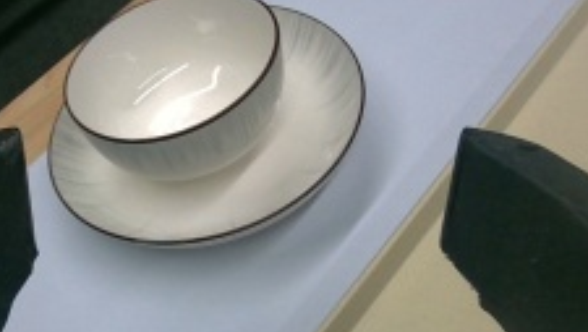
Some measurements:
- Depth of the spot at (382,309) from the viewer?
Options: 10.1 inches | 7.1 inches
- 10.1 inches
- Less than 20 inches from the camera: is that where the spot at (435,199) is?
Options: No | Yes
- Yes
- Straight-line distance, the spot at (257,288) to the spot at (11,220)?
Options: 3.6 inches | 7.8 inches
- 7.8 inches
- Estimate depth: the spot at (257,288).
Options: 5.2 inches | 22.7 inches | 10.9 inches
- 10.9 inches
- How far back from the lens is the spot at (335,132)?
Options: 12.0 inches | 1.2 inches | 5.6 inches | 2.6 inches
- 12.0 inches
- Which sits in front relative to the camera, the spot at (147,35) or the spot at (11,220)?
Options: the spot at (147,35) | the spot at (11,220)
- the spot at (11,220)
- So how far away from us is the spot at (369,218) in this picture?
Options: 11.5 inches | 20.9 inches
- 11.5 inches
